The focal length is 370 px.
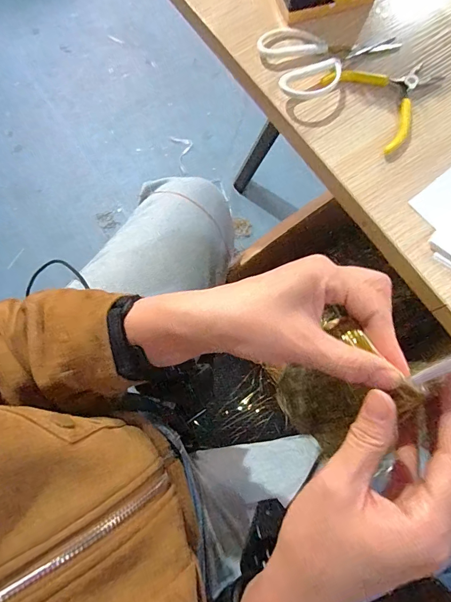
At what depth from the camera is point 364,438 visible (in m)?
0.211

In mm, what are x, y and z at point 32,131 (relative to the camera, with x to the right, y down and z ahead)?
(-650, -571, 1247)

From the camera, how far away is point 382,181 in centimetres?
35.0

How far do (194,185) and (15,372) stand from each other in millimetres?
410

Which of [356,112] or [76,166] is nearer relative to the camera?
[356,112]

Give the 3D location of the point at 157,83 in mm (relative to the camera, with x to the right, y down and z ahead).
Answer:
(-239, -762, 1300)

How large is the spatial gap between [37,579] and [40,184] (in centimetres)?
126.7

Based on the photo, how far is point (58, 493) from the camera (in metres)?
0.202

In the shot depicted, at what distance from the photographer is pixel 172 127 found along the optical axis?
125.0cm

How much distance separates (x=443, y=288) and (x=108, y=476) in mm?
300

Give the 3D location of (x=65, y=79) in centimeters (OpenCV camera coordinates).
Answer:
(-56.5, -78.1, 130.9)

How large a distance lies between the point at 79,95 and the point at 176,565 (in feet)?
4.843

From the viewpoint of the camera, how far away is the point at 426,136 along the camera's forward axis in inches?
14.22

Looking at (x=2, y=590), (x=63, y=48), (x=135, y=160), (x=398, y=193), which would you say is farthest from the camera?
(x=63, y=48)

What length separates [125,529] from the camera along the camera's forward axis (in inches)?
8.46

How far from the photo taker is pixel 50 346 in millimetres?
282

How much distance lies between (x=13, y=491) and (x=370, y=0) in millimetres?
532

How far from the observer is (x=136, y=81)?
1.311 m

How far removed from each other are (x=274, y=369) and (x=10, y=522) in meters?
0.430

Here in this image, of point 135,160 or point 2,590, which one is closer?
point 2,590

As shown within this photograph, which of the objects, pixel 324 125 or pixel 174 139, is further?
pixel 174 139

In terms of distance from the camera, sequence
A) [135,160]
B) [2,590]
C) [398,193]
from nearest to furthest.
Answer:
[2,590] → [398,193] → [135,160]

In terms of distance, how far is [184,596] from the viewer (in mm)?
216
